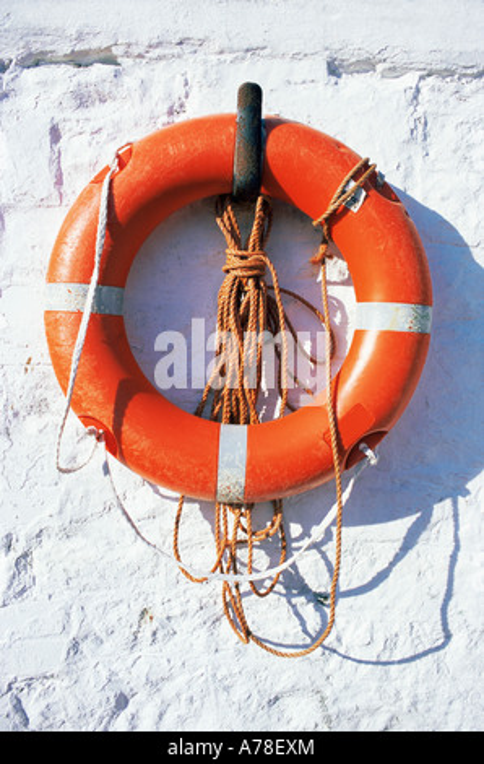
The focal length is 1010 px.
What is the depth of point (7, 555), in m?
2.037
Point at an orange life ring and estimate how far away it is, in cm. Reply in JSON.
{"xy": [231, 444], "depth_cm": 192.8}
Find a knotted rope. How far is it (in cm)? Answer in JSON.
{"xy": [242, 400], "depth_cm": 200.2}
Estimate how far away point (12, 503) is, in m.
2.048
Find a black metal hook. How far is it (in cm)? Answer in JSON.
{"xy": [249, 143], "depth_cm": 191.0}
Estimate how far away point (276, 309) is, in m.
2.051
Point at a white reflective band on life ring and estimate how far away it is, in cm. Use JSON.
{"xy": [233, 464], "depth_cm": 191.3}
